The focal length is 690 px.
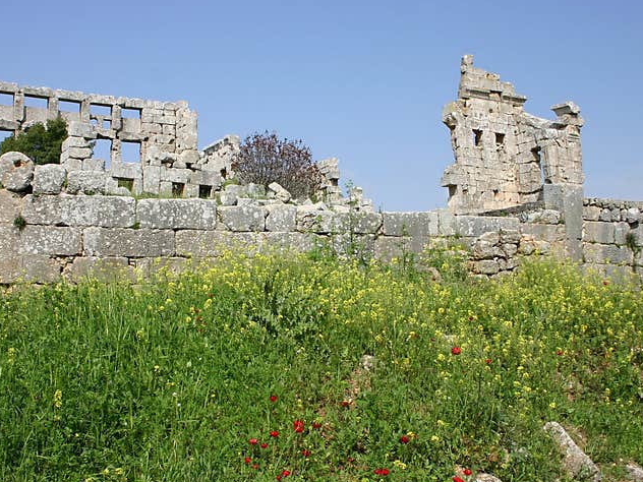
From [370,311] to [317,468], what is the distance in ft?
8.02

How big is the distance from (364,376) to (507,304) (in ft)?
9.75

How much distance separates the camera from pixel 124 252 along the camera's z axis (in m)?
8.62

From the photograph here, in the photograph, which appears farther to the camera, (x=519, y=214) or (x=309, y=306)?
(x=519, y=214)

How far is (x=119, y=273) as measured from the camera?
839cm

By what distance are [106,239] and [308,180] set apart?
20.5m

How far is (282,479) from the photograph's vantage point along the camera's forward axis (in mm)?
4710

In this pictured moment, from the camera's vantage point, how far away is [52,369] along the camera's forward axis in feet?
17.9

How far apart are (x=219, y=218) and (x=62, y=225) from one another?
197 centimetres

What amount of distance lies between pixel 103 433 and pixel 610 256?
9.53 m

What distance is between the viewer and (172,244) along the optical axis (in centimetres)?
883

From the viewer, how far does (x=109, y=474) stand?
15.2 feet

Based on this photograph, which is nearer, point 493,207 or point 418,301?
point 418,301

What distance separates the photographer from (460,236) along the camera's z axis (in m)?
10.2

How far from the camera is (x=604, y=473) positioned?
5534 mm

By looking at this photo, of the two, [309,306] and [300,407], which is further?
[309,306]

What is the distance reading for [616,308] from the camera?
846 centimetres

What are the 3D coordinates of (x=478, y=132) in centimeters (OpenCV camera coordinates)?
(501, -345, 2244)

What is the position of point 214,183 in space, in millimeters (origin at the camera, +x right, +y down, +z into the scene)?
(-1798, -959, 11560)

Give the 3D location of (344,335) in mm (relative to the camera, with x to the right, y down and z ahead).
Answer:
(221, 912, 6659)

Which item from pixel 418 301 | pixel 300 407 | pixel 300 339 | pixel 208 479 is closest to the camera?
pixel 208 479

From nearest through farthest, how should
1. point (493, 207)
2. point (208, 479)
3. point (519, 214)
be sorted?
point (208, 479)
point (519, 214)
point (493, 207)

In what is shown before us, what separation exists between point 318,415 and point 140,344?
1.77 metres
